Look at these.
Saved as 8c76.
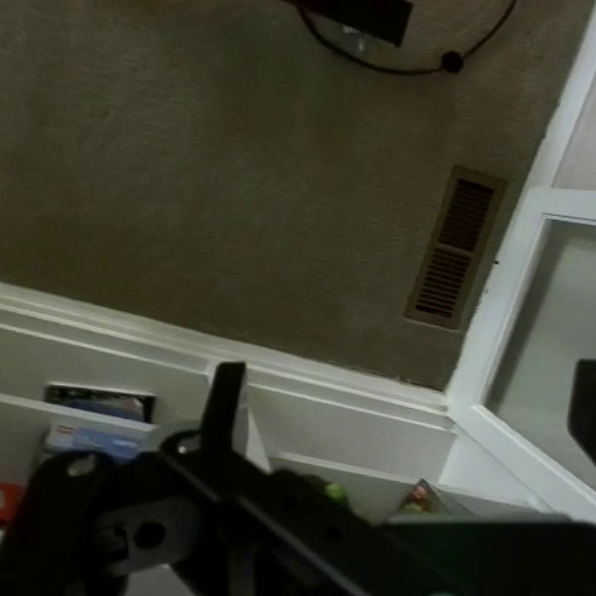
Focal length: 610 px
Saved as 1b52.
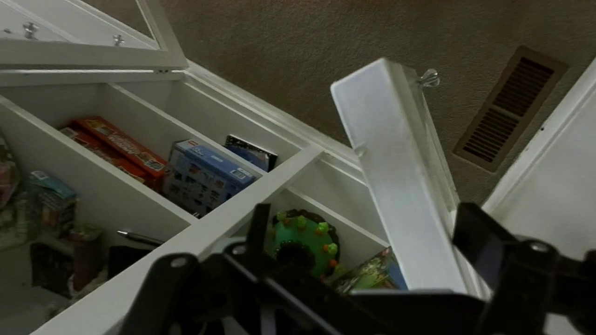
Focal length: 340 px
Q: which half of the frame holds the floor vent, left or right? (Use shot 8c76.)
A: right
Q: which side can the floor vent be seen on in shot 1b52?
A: right
